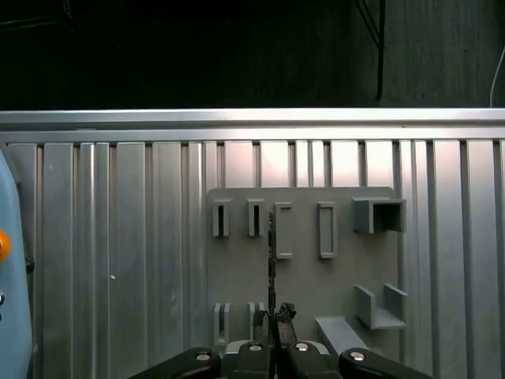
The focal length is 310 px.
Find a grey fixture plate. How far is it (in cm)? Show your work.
Position in the image: (339, 276)
Edges: (207, 272), (397, 272)
Apparent size = 397 - 207 = 190 px
Real size ≈ 20.7 cm
Distance from the camera = focal length * real size / apparent size = 310 * 20.7 / 190 = 33.8 cm
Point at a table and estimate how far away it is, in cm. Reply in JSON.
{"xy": [119, 238], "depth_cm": 33.8}
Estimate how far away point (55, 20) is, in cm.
114.7
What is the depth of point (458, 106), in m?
1.17
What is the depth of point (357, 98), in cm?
115.0
